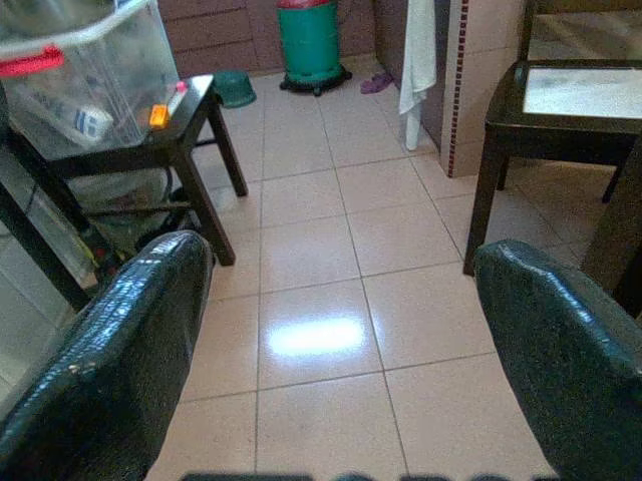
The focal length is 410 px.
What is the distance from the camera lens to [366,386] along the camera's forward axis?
34.56 inches

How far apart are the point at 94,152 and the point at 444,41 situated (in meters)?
0.995

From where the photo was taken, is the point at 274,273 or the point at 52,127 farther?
the point at 274,273

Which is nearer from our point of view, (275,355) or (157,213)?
(275,355)

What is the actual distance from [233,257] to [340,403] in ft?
1.770

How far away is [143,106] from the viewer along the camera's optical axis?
0.949m

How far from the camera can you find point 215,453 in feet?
2.707

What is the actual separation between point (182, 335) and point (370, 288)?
100.8 cm

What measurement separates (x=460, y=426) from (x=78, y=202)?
3.402ft

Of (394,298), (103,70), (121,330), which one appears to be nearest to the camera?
(121,330)

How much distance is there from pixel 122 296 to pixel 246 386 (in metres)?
0.925

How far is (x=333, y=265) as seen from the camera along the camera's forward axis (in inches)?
45.31

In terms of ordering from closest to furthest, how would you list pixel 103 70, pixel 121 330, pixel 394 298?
1. pixel 121 330
2. pixel 103 70
3. pixel 394 298

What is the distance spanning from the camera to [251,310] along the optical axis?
1073mm

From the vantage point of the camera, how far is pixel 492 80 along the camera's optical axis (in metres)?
1.169

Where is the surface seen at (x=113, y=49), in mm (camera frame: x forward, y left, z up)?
(828, 427, 378)

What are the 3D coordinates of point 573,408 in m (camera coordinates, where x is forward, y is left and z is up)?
(0.067, -0.041, -0.028)

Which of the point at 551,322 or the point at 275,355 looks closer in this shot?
the point at 551,322

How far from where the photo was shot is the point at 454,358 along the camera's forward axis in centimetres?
89.5

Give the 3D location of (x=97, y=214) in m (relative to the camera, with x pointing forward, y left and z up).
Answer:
(1.079, 0.599, 0.053)

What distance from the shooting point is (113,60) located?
32.61 inches

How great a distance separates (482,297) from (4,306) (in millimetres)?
1144

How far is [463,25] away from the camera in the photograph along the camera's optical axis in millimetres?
1073
